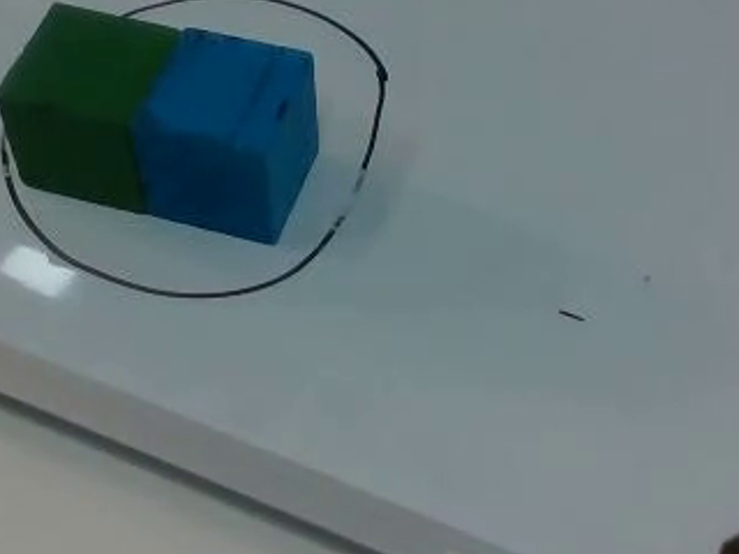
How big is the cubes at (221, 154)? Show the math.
Real size: about 6.5 cm
Edge pixels: (203, 227), (249, 43)
Apparent size = sqrt((249 - 203)^2 + (227 - 43)^2) = 190 px
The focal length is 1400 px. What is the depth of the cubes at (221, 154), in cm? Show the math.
Depth = focal length * real size / apparent size = 1400 * 6.5 / 190 = 47.9 cm
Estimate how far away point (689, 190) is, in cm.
50.1
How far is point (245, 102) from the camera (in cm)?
46.5
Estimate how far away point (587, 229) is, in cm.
49.0
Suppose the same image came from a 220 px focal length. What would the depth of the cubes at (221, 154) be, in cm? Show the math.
Depth = focal length * real size / apparent size = 220 * 6.5 / 190 = 7.5 cm
